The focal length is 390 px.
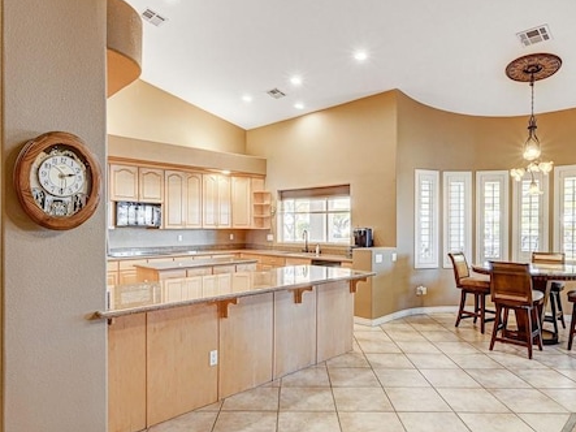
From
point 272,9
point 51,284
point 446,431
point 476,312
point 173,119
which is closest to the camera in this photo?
point 51,284

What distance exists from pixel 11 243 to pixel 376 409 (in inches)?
107

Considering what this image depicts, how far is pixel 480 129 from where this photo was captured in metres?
6.45

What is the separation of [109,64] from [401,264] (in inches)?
185

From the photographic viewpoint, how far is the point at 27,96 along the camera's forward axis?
2.08 metres

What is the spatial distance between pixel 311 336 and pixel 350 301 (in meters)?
0.70

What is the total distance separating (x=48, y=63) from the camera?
2149 millimetres

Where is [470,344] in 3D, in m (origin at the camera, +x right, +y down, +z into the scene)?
(2.22, 1.57, 4.70)

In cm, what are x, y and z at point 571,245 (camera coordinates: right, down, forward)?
(417, 44, 573)

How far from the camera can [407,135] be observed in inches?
233

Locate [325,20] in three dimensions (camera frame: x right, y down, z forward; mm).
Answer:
(421, -2188, 4466)

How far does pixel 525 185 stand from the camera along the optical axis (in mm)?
6094

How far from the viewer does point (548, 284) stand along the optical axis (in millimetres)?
4747

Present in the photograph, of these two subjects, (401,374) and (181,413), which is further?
(401,374)

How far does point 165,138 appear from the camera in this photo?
715cm

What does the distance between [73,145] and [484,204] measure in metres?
6.09

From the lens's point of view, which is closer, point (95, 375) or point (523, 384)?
point (95, 375)

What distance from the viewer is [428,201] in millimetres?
6206

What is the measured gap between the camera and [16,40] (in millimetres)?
2050

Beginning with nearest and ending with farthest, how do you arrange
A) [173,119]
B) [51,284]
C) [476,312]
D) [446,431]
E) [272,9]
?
[51,284] < [446,431] < [272,9] < [476,312] < [173,119]

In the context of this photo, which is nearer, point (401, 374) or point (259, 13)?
point (401, 374)

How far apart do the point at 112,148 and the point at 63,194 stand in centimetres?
419

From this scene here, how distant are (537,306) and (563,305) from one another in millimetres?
1822
